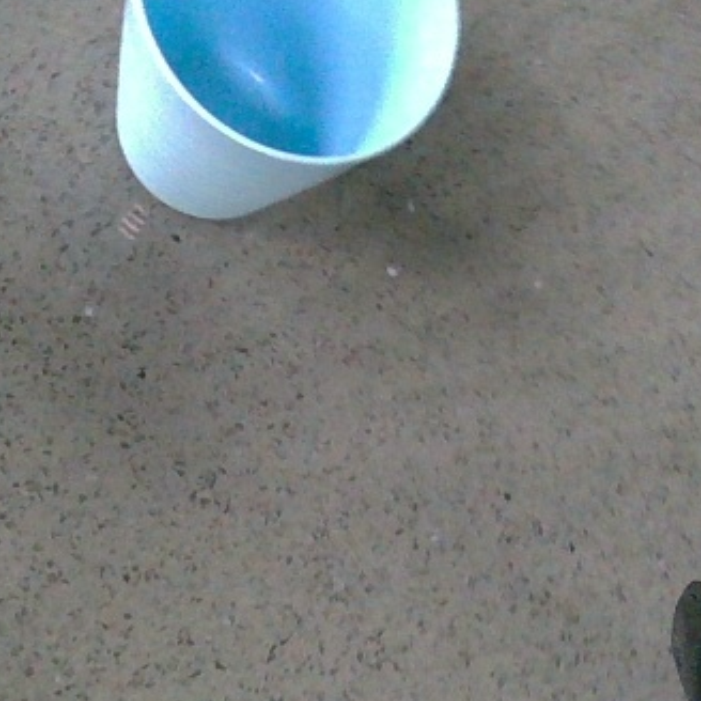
Teleop check — nudging the hand 110 mm forward, would it still be short of the cup? (yes/no) -> yes
For the tool to point directly at the cup, does it move up or down in the camera picture? -> up
